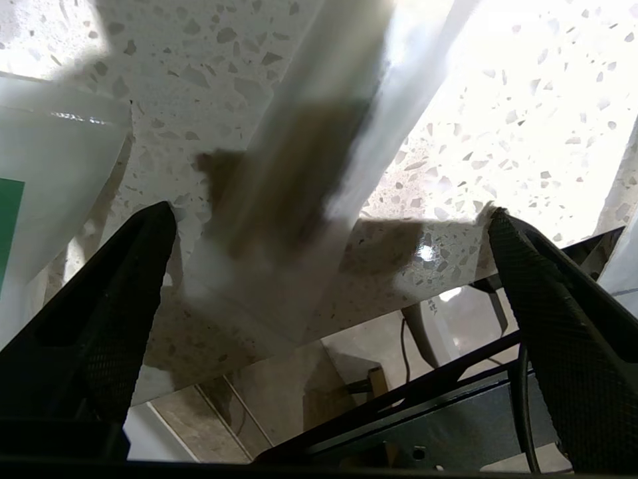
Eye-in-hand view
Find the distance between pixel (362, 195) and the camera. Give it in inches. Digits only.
5
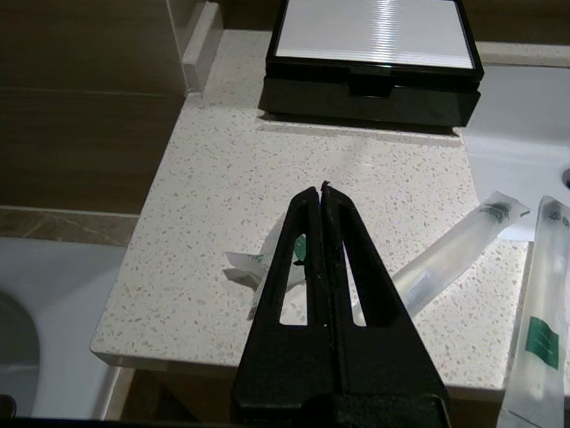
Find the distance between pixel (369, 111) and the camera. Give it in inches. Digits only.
16
